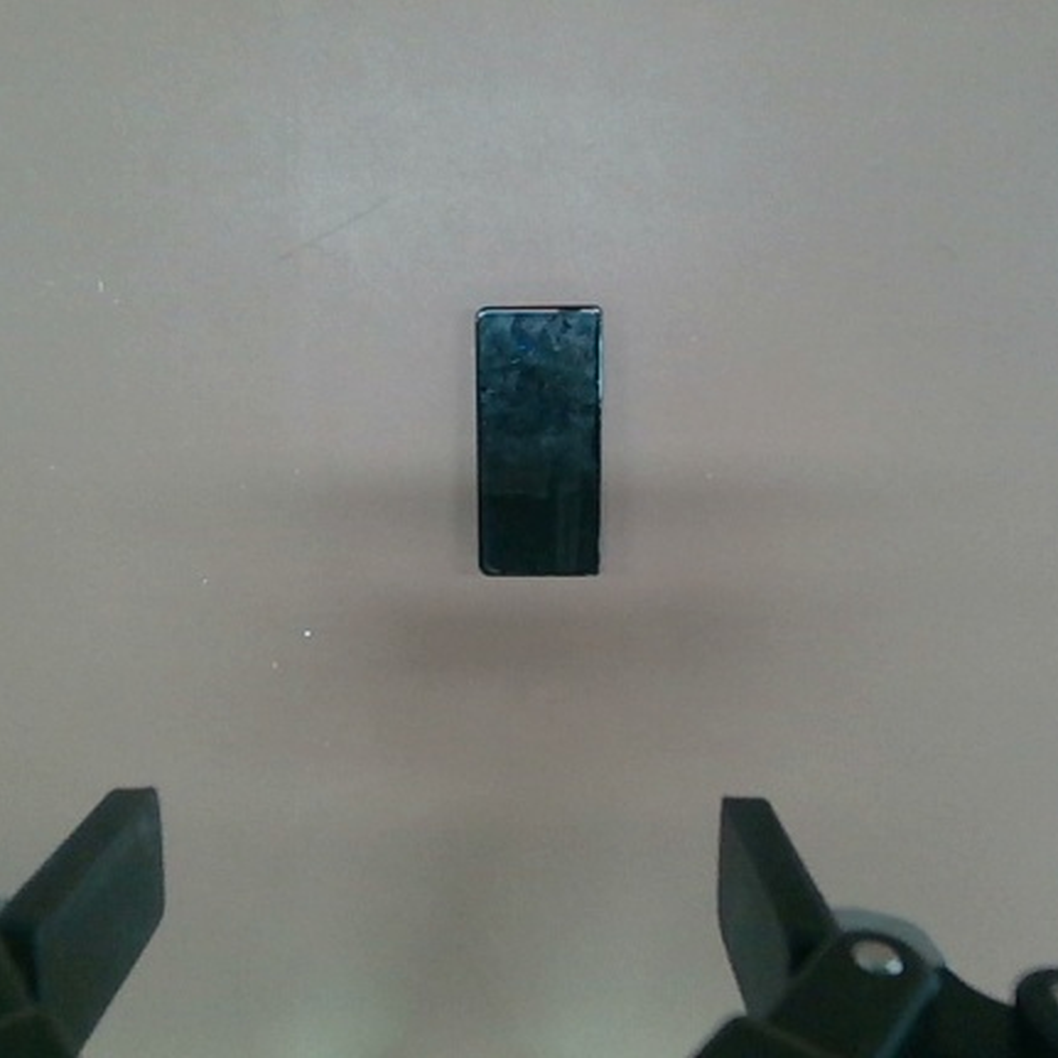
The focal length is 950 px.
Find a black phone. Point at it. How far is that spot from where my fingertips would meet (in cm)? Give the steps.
Where the fingertips would meet: pixel (449, 818), depth ≈ 16.4 cm
Black phone: pixel (538, 440), depth ≈ 54.7 cm
Forward = object depth − fingertip depth = 54.7 − 16.4 = 38.3 cm
Right of the fingertips ≈ 2.6 cm
Down from the fingertips ≈ -7.8 cm
Straight-line distance = √(forward² + right² + down²) = √(38.3² + 2.6² + (-7.8)²) = 39.2 cm
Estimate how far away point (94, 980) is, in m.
0.128
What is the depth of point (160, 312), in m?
0.543
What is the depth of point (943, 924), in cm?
60.7
